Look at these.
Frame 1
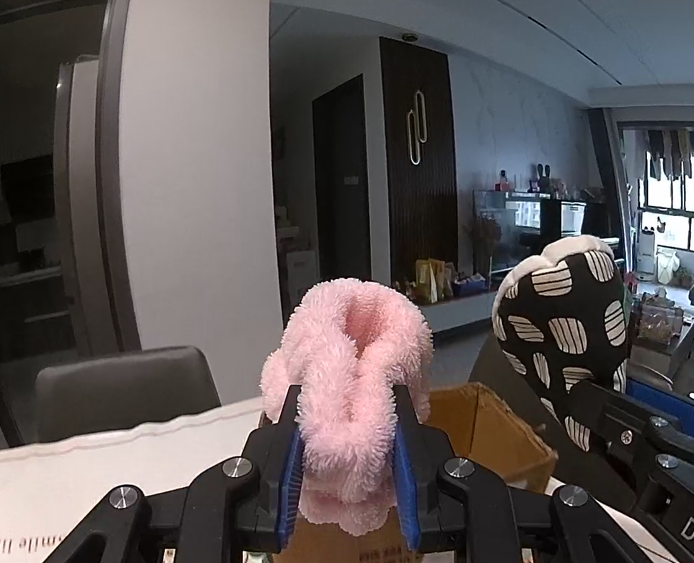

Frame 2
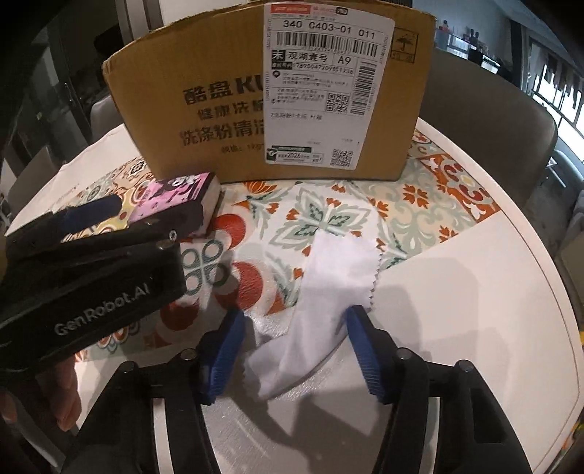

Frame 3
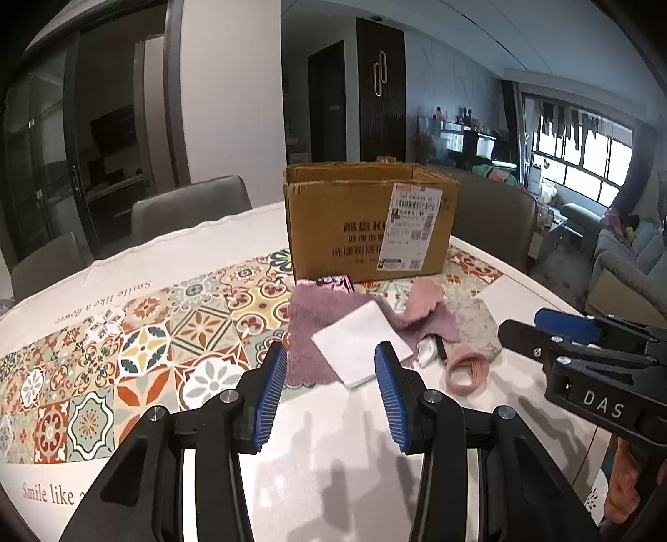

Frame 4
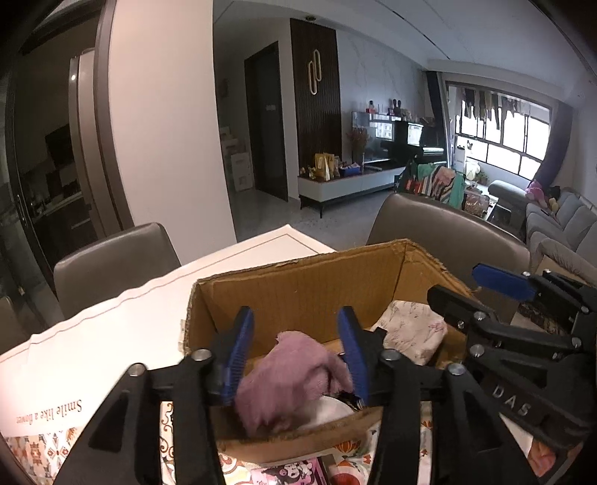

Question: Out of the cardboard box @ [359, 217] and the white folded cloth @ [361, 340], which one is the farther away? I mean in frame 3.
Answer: the cardboard box

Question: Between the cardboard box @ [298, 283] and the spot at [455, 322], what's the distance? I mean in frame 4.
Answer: 0.5 feet

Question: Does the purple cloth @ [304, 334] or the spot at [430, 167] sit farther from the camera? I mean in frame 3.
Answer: the spot at [430, 167]

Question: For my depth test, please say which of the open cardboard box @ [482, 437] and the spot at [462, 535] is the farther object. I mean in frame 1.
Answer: the open cardboard box @ [482, 437]

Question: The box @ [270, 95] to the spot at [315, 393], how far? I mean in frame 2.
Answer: 0.6 feet

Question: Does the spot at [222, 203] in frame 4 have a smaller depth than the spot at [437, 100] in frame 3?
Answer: yes

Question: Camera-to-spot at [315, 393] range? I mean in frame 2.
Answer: 0.3 feet

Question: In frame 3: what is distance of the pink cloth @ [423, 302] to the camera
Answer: 0.9 feet

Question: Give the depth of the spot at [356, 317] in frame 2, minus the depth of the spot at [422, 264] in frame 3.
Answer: -0.9 feet

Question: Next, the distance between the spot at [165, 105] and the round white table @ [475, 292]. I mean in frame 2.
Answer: 0.9 feet

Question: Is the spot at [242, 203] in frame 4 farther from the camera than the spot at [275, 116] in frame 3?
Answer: yes

